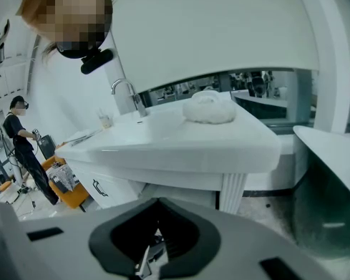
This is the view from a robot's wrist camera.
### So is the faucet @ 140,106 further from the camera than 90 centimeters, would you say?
No

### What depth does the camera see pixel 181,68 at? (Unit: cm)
The camera is 66.3 centimeters from pixel 181,68.

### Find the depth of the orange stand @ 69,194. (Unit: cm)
67.3 centimeters from the camera.

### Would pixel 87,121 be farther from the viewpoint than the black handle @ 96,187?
Yes

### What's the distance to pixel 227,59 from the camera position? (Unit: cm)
55.7 centimeters or so.

